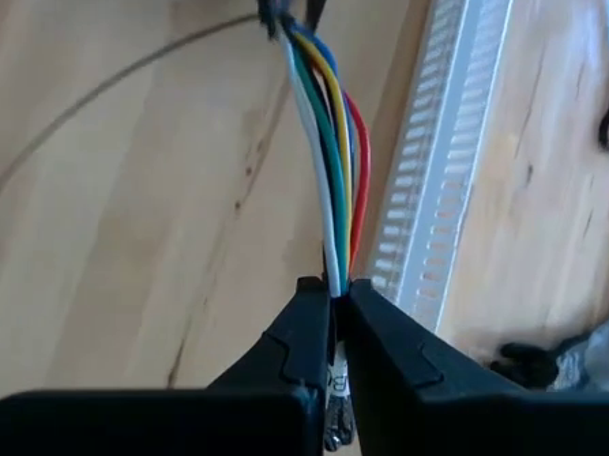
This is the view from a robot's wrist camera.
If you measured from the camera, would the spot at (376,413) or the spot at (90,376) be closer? The spot at (376,413).
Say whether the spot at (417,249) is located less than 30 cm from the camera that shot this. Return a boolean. False
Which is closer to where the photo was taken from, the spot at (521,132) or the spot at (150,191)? The spot at (150,191).
